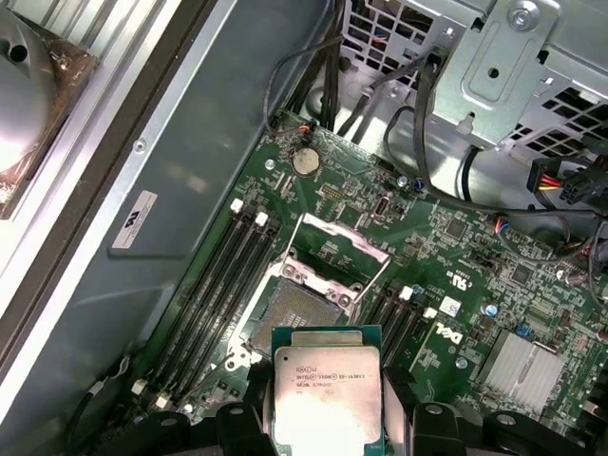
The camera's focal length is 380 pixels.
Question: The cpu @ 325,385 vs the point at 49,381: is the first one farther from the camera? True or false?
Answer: False

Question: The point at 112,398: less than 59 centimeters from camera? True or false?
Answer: True

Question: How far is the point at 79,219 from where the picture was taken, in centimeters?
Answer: 13.6 centimeters

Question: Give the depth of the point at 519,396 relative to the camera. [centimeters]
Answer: 26.2 centimeters

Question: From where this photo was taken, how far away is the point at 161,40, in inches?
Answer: 5.5 inches

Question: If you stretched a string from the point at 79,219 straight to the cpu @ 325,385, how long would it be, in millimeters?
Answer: 111 millimeters

